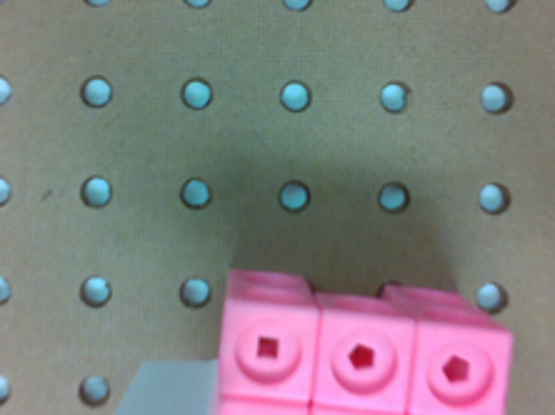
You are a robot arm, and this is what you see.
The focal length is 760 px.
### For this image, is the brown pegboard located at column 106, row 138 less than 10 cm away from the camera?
No.

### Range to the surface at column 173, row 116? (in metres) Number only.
0.19

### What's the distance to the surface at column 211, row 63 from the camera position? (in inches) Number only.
7

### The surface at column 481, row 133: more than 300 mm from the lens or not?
No.

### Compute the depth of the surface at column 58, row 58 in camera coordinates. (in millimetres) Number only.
184

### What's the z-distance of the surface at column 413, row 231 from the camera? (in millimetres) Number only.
191

